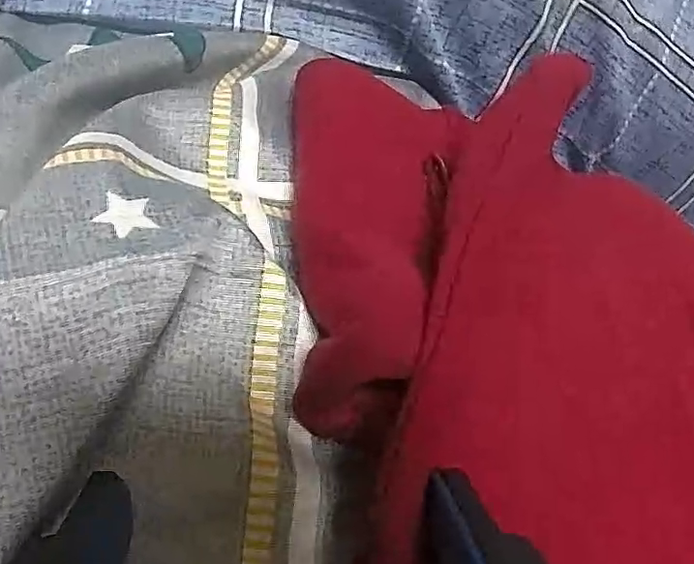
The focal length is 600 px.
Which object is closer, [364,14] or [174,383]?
[174,383]

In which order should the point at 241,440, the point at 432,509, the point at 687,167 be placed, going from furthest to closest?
the point at 687,167, the point at 241,440, the point at 432,509

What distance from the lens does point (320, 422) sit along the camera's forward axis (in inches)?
5.70

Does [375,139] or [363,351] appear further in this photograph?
[375,139]

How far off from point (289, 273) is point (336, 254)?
19mm

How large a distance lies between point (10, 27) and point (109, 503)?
0.781 ft

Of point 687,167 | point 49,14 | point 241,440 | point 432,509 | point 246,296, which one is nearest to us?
point 432,509

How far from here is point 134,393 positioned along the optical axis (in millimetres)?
134

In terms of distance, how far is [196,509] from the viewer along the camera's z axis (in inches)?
4.89

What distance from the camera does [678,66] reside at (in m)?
0.313

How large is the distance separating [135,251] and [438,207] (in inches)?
3.48

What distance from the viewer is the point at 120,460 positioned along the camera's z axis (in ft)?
0.404

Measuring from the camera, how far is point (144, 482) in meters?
0.123

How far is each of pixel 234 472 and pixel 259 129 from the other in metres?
0.129

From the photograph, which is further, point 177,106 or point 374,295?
point 177,106

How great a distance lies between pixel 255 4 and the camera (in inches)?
11.07

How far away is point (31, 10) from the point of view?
9.75 inches

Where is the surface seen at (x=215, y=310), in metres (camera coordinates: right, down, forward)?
(-0.034, 0.007, 0.156)

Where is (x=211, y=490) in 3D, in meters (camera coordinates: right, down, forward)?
(-0.030, 0.047, 0.128)

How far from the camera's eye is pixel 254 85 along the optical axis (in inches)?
9.08

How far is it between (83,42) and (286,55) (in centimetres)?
9.6

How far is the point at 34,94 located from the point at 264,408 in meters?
0.124

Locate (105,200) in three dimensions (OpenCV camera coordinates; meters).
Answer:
(-0.067, -0.024, 0.161)
